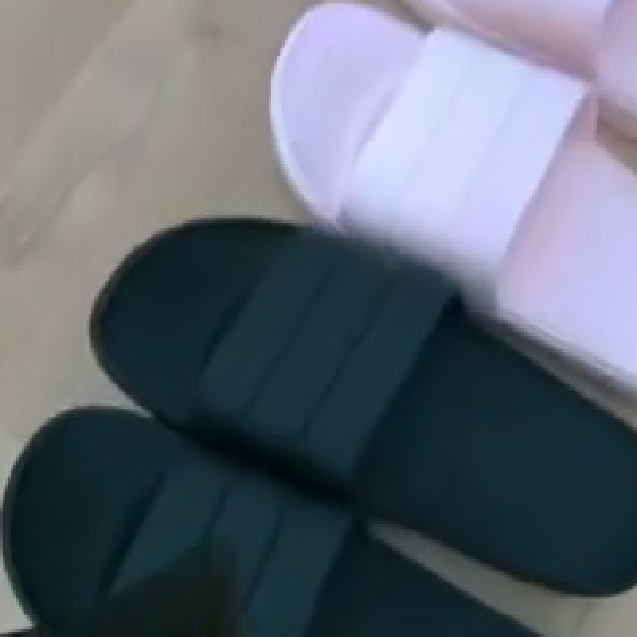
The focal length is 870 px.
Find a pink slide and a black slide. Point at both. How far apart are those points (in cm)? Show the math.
Pink slide: pixel (442, 157), depth ≈ 33.9 cm
Black slide: pixel (299, 348), depth ≈ 32.4 cm
Difference across the image ≈ 9.3 cm
Depth difference = 33.9 − 32.4 = 1.5 cm
Straight-line distance = √(difference across the image² + depth difference²) = √(9.3² + 1.5²) = 9.4 cm
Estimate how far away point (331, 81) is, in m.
0.369
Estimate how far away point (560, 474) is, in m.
0.356
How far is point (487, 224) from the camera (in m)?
0.332
